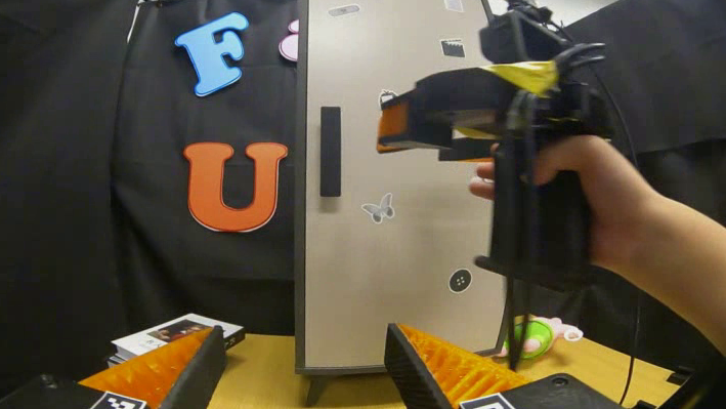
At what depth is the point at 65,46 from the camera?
1.690ft

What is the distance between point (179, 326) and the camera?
58.7 cm

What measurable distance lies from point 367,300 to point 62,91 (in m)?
0.948

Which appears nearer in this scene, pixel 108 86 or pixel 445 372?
pixel 445 372

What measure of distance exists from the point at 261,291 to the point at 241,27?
987 millimetres

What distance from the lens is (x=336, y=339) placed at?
0.477 meters

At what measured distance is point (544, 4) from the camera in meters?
1.216

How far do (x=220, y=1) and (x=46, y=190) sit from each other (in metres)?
0.957

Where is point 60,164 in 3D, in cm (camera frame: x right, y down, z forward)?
(-76.8, -10.6, 56.8)

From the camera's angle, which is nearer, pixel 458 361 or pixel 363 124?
pixel 458 361

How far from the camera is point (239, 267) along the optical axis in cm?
83.6

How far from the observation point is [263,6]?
951 mm

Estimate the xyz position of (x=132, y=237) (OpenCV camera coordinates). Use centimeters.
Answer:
(-66.2, 12.0, 77.8)

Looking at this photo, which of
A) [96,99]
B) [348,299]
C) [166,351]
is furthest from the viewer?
[96,99]

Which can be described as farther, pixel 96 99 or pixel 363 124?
pixel 96 99

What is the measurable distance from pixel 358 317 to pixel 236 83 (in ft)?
2.777

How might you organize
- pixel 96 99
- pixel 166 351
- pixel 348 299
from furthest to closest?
pixel 96 99
pixel 348 299
pixel 166 351

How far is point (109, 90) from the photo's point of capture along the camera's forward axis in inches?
27.71

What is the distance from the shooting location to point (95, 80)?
65.1cm

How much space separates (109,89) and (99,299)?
711 mm

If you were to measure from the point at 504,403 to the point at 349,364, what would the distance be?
46.9 cm

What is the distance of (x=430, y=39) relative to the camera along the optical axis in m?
0.499

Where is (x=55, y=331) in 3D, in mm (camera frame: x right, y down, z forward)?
(-781, 409, 508)
